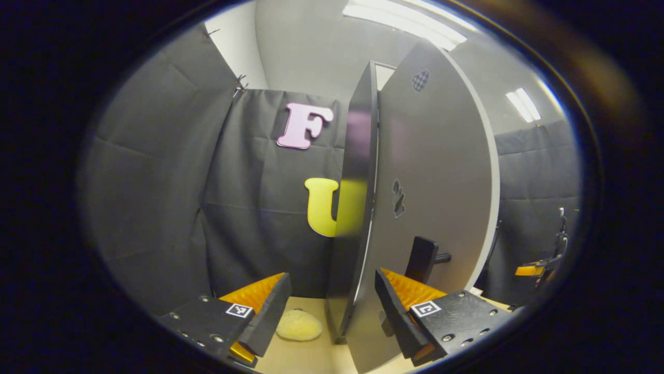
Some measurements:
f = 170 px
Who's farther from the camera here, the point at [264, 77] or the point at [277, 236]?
point at [264, 77]
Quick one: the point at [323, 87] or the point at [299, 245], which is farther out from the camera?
point at [323, 87]
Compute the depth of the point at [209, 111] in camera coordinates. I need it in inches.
23.4
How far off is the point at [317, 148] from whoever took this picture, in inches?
35.3
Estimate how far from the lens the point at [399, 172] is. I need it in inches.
11.0
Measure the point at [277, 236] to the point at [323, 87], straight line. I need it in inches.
96.8
